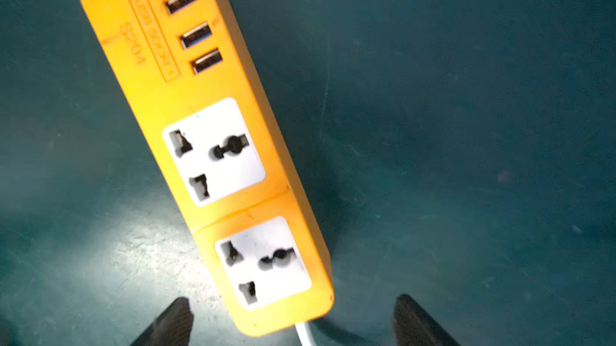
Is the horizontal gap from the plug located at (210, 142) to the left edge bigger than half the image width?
no
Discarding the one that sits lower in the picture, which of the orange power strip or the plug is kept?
the orange power strip
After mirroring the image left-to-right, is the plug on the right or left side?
right
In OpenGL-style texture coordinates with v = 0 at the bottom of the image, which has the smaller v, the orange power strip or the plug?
the plug
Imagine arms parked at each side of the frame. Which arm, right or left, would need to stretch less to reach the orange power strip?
left
